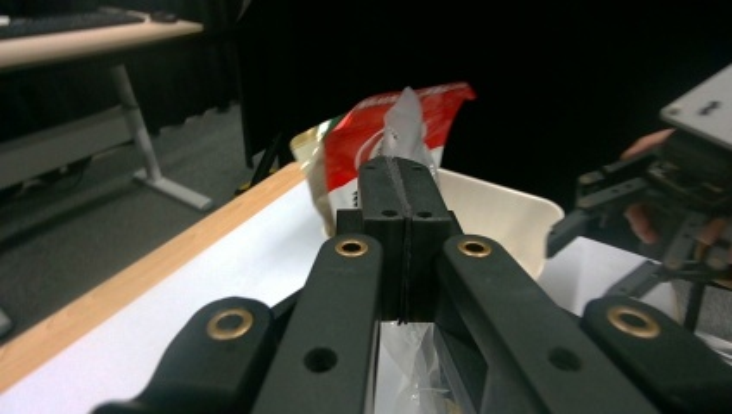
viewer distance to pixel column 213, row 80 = 8 feet
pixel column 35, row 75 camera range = 3 feet
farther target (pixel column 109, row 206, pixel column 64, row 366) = pixel column 109, row 206
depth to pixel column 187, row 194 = 6 feet
